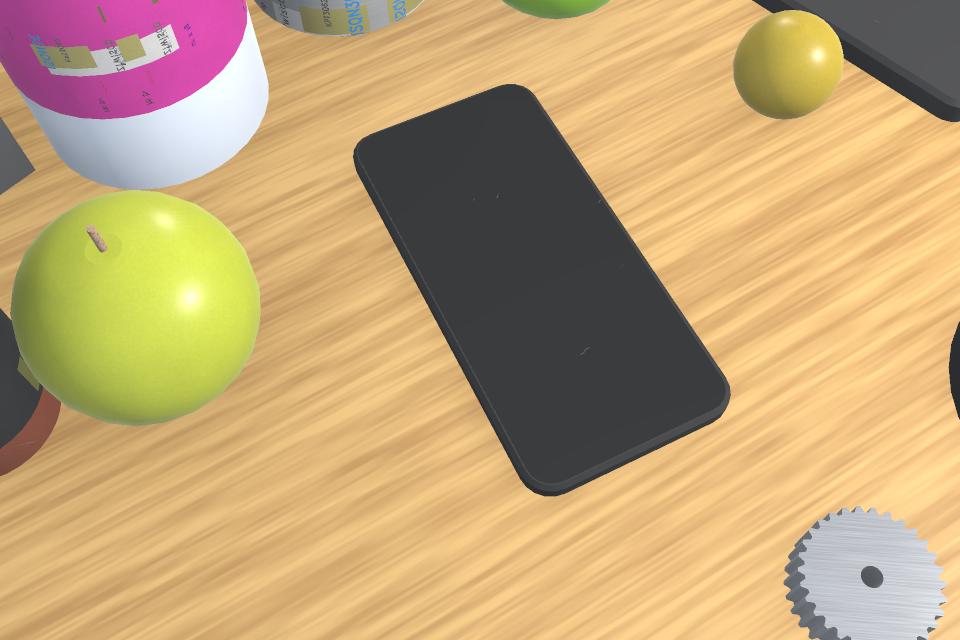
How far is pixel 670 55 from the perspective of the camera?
0.398 m

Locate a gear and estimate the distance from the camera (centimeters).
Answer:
(870, 561), 28.1 centimeters

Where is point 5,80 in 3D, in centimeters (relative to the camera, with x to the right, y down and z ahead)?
(-19.2, -9.7, 39.5)

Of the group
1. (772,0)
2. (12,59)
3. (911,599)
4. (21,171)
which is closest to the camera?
(911,599)

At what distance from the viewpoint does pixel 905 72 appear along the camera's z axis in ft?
1.239

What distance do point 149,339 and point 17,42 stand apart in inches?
4.39

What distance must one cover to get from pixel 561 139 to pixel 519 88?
3.0cm

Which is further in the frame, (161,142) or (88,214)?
(161,142)

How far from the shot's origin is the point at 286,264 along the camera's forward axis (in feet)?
1.151

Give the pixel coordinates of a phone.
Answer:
[538, 289]

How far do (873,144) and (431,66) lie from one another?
6.93 inches

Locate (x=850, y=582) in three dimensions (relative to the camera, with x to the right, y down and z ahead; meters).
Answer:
(0.106, 0.075, 0.279)

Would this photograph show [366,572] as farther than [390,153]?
No

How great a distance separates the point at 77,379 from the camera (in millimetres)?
275

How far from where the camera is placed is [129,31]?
304 mm

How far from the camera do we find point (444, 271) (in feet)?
1.113

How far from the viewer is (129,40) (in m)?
0.307

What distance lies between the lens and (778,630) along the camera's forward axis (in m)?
0.288

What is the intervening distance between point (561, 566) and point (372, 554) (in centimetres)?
5.8
